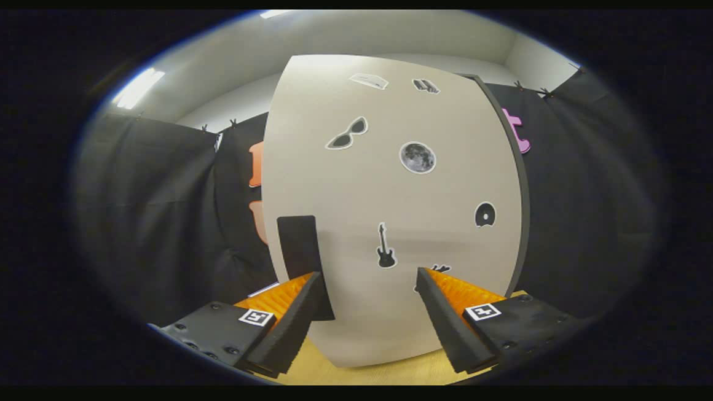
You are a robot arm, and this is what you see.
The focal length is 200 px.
**Question:** Is it the surface at 235,186 or the surface at 511,105 that's farther from the camera?
**Answer:** the surface at 235,186

**Question:** Estimate the real-world distance between the surface at 533,172 and the surface at 511,105. [cm]
**Answer:** approximately 35.3 cm

**Question:** farther from camera: the surface at 254,325 than the surface at 531,174?
**Answer:** no

**Question:** How far does the surface at 533,172 lie from the point of view of this shot in cm?
**Answer:** approximately 56.0 cm

**Question:** Estimate the true distance between the surface at 531,174 and the surface at 254,325. [cm]
**Answer:** approximately 90.6 cm

**Question:** Is the surface at 235,299 less than 40 cm away from where the picture was taken?
**Answer:** no

